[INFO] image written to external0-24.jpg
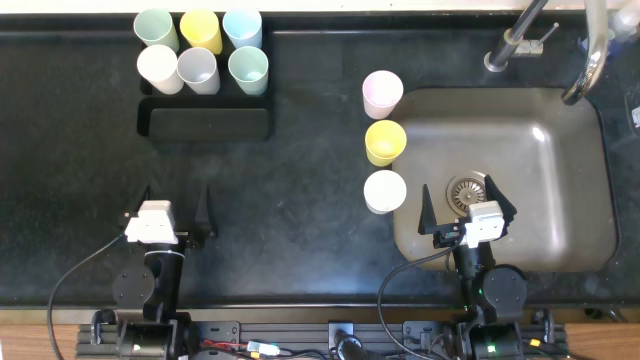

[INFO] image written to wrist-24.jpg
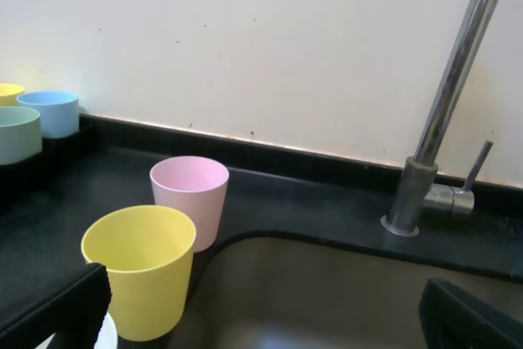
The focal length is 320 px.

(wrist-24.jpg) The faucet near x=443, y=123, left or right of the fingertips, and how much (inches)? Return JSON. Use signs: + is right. {"right_in": 7.6}
